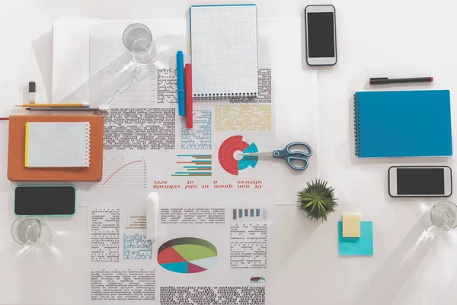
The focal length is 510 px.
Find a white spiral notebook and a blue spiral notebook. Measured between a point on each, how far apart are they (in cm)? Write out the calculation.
White spiral notebook: pixel (224, 51), depth ≈ 114.5 cm
Blue spiral notebook: pixel (403, 123), depth ≈ 113.8 cm
Gap across the image ≈ 43.3 cm
Depth gap = 114.5 − 113.8 = 0.7 cm
Distance = √(gap across the image² + depth gap²) = √(43.3² + 0.7²) = 43.3 cm
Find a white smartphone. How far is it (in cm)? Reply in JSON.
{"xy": [420, 181], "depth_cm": 114.5}
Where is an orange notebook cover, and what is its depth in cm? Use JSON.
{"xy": [53, 172], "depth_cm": 114.2}
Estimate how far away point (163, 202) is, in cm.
115.4
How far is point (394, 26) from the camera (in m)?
1.16
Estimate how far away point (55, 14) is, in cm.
116.5
